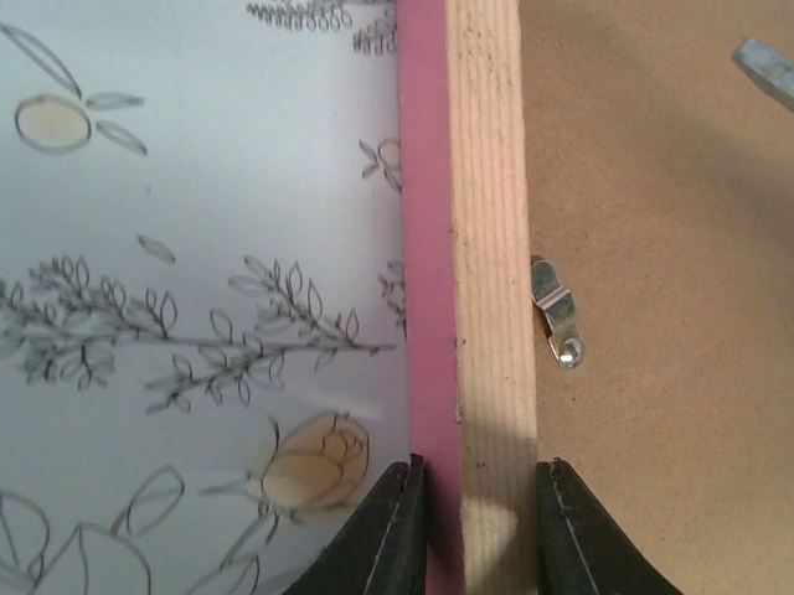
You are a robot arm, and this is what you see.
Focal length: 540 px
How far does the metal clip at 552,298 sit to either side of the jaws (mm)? right 15 millimetres
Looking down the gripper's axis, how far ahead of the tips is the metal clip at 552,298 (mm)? 27 millimetres
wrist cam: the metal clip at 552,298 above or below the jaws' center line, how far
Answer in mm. up 25 millimetres
